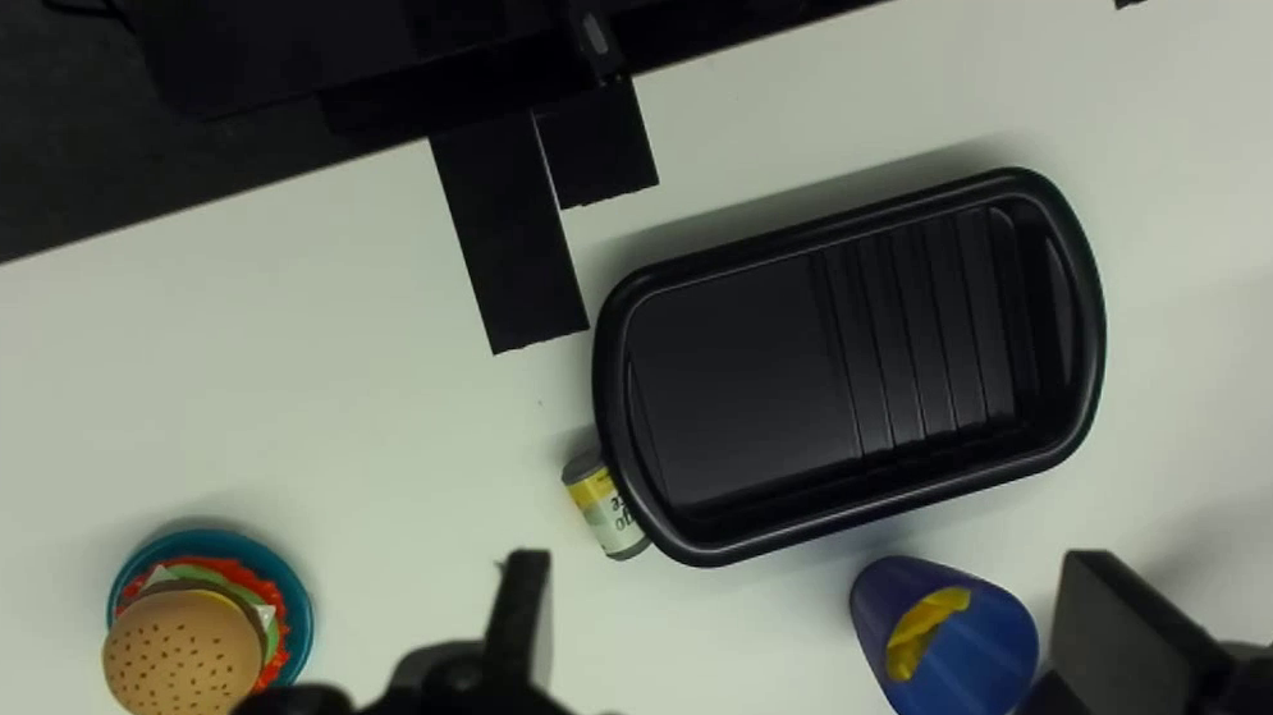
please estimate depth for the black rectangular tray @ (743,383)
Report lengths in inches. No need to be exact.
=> Approx. 19 inches
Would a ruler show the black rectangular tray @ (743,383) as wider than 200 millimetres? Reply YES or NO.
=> NO
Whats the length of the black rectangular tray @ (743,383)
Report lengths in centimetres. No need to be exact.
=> Approx. 25 centimetres
